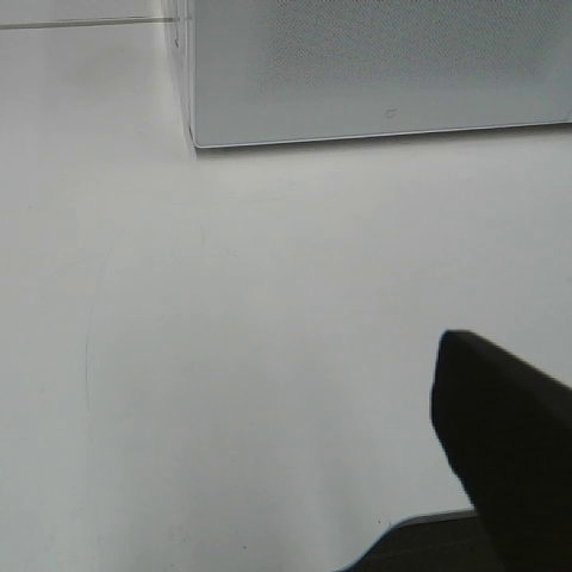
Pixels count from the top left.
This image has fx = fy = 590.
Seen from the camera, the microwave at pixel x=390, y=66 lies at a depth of 0.50 m.
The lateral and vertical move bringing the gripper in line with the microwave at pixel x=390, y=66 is 0.16 m to the right and 0.05 m up.
